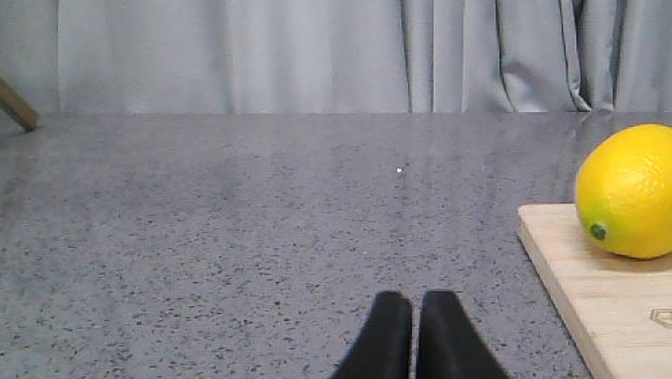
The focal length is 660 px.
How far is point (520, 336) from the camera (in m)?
0.318
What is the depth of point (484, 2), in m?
0.709
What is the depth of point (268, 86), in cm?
73.5
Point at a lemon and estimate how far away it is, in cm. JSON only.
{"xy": [644, 190], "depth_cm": 32.8}
